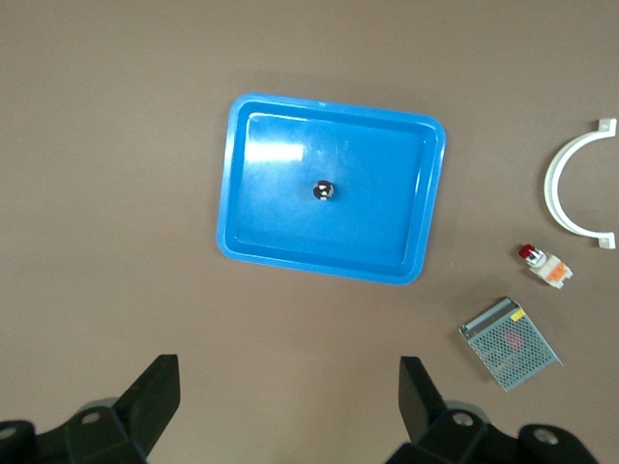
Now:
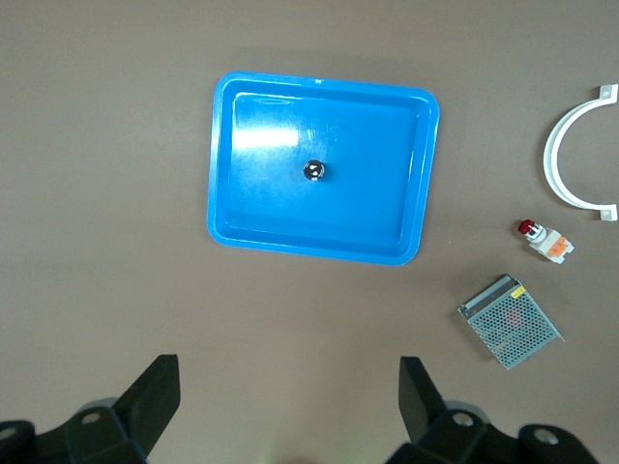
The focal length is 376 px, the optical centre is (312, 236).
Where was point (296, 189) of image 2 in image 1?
[305, 208]
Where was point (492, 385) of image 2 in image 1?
[491, 406]
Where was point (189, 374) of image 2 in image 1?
[191, 385]
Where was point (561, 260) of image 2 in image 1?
[560, 285]
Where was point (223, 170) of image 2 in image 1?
[235, 187]
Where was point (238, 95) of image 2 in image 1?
[252, 115]
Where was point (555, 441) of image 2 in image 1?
on the gripper
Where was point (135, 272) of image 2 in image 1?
[144, 282]
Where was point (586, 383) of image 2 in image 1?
[583, 407]
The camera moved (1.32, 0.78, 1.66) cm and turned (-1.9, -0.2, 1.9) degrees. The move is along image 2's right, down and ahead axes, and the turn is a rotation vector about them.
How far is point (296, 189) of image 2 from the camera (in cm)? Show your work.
Same point in image 1: (305, 208)
Lens distortion: small
Without the rotation = (305, 208) rotated by (1.9, 0.2, -1.9) degrees = (305, 196)
Shift in x = 305 − 296 = 9 px, too small to triangulate
Depth ≈ 60.0 cm
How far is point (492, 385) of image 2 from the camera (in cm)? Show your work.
Same point in image 1: (491, 406)
Lens distortion: small
Without the rotation = (491, 406) rotated by (1.9, 0.2, -1.9) degrees = (495, 386)
Shift in x = 495 − 492 = 3 px, too small to triangulate
Depth ≈ 64.1 cm
